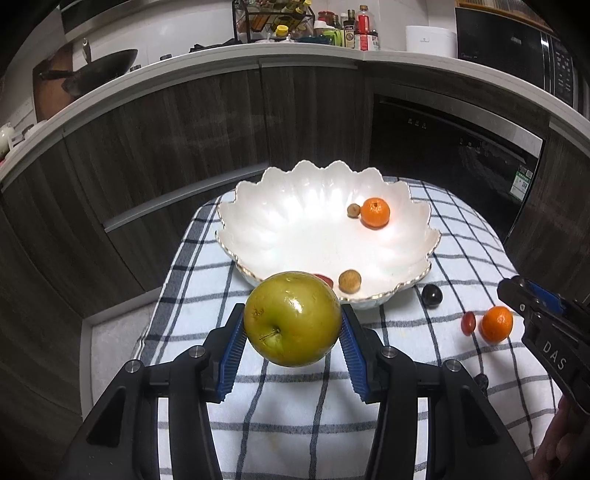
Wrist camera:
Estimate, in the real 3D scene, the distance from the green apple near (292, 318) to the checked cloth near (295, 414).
13.9 cm

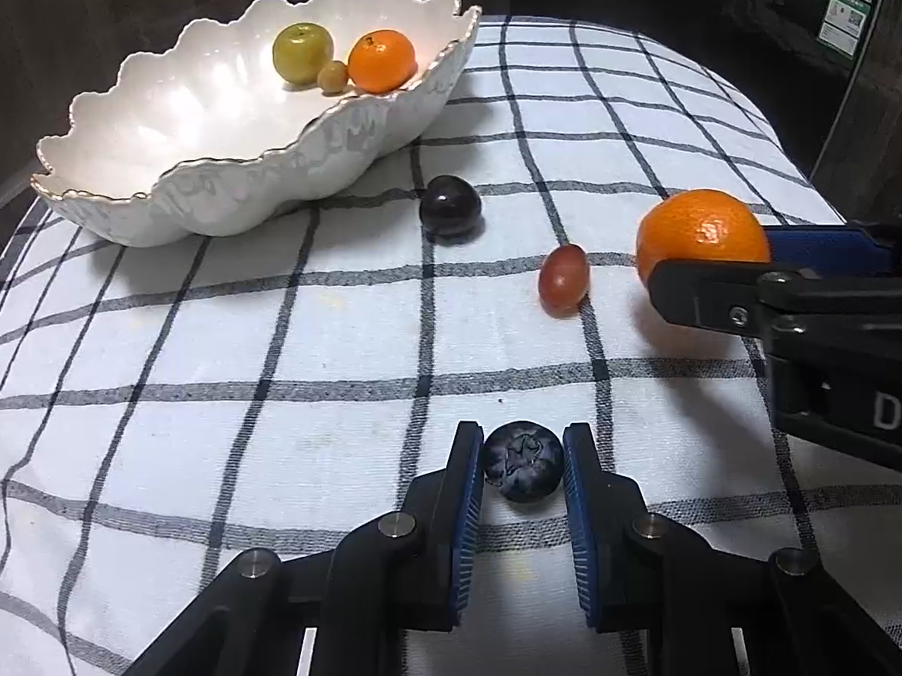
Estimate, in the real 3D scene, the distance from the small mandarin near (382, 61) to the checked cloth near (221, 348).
20.3 cm

